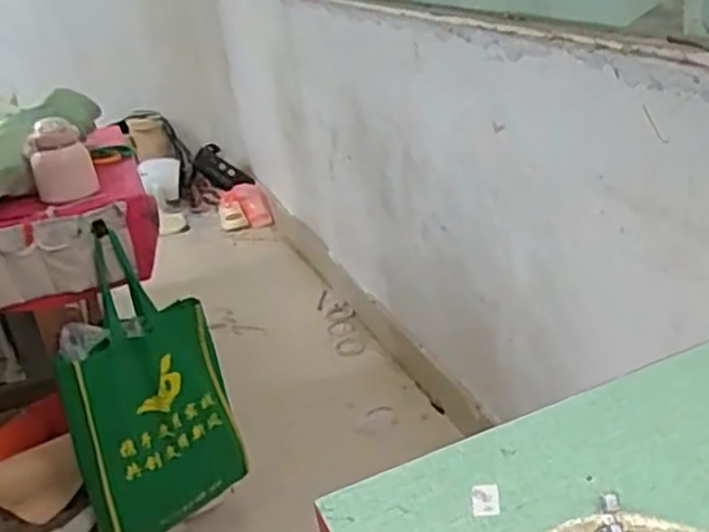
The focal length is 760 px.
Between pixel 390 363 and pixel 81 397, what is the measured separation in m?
1.011

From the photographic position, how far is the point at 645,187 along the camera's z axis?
101.3 cm

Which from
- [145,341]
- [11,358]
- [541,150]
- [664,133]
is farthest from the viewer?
[11,358]

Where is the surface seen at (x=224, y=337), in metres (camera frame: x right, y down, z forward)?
(-0.415, 0.231, 2.527)

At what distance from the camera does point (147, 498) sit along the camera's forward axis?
57.73 inches

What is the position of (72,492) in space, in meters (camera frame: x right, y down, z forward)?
(-0.539, 0.436, 1.539)

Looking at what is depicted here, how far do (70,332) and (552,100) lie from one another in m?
0.885

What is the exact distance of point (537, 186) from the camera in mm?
1269

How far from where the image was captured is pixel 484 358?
5.459ft

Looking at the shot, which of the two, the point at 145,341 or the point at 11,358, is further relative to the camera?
the point at 11,358

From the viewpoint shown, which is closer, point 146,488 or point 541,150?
point 541,150

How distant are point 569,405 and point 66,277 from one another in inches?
38.25

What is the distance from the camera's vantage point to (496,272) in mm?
1517

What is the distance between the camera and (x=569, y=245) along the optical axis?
122.1 cm

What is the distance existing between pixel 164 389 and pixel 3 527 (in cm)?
44.5

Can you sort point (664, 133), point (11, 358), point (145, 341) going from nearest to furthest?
point (664, 133)
point (145, 341)
point (11, 358)

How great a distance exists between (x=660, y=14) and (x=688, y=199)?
0.275 m

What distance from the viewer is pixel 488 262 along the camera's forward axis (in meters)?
1.530

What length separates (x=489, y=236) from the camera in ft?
4.864

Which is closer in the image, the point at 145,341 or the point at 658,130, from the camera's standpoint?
the point at 658,130

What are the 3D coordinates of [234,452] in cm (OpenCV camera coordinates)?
(-23.1, 36.5, 153.4)

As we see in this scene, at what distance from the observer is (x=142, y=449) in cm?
143.0

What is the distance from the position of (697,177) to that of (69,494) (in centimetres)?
128.1
